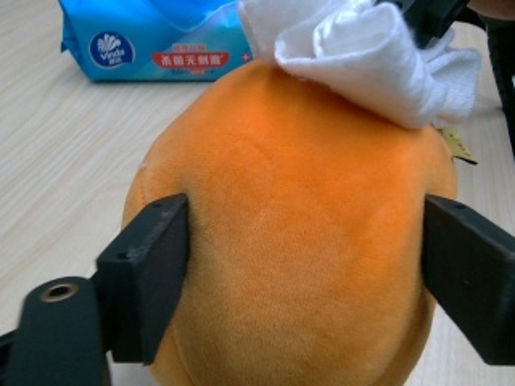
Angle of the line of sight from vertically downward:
41°
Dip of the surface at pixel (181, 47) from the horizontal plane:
87°
